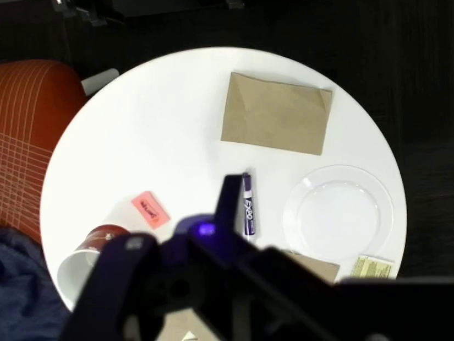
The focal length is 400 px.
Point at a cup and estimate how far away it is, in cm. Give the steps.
Location: (75, 268)
Endpoints: (61, 292), (112, 224)
Span in pixels = √((112 - 61)² + (292 - 224)²) = 85 px
True span ≈ 14.4 cm
Distance from the camera = focal length · true span / span in pixels = 400 · 14.4 / 85 = 67.8 cm
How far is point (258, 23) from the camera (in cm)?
139.4
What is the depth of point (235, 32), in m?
1.40
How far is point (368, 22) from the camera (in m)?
1.42
